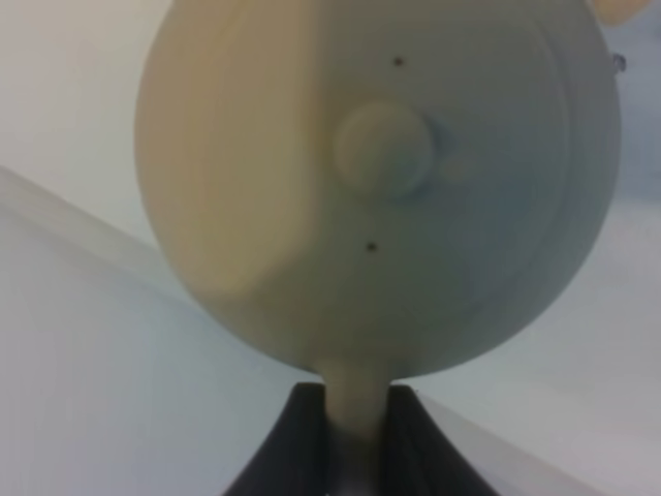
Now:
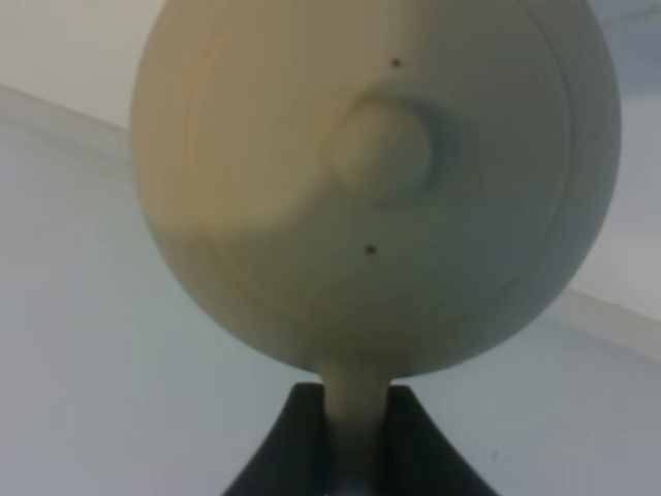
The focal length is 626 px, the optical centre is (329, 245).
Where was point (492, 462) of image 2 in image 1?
out of view
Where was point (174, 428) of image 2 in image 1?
out of view
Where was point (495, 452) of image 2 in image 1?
out of view
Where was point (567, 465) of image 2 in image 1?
out of view
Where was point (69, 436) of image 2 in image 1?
out of view
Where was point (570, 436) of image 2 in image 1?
out of view
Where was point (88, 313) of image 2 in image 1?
out of view
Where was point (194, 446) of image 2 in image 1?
out of view
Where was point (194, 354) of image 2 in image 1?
out of view
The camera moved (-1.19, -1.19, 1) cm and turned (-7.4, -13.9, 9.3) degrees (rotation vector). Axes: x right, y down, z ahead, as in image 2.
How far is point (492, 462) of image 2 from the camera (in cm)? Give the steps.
Match in image 1: out of view, so can't triangulate
Depth ≈ 38.9 cm
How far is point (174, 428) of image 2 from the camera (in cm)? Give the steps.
Match in image 1: out of view, so can't triangulate
Depth ≈ 41.2 cm
